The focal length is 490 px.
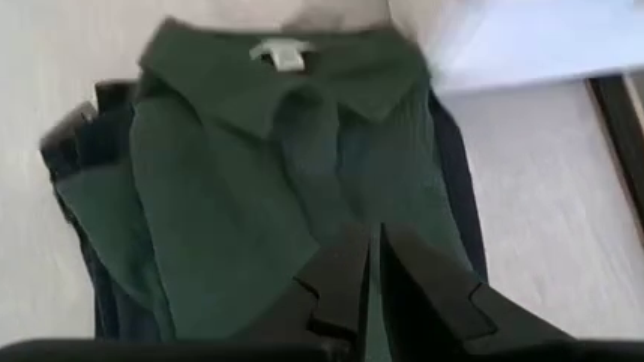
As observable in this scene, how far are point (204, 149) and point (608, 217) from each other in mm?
349

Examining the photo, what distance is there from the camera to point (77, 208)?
335mm

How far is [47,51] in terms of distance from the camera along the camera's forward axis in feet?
1.309

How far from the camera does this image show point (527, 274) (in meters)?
0.408

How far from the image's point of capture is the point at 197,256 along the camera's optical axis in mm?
289

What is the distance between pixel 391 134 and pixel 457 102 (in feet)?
0.502

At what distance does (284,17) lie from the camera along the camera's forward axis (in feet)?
1.384

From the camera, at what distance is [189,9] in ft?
1.364

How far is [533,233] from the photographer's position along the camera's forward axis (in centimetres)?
41.5

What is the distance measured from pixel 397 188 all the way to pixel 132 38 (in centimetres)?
26.7

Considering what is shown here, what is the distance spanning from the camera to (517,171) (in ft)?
1.387

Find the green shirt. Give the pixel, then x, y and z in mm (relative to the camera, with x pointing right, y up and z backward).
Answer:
(276, 171), at (-27, 6, -290)

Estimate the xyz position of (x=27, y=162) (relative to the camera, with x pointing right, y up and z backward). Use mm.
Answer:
(-233, 14, -383)

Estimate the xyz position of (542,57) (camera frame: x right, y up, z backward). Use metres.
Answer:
(0.159, 0.089, -0.344)

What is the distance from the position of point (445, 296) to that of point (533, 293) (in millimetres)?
380

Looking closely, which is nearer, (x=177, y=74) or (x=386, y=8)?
(x=177, y=74)

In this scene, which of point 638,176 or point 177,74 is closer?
point 177,74

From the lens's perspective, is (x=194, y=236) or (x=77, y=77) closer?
(x=194, y=236)
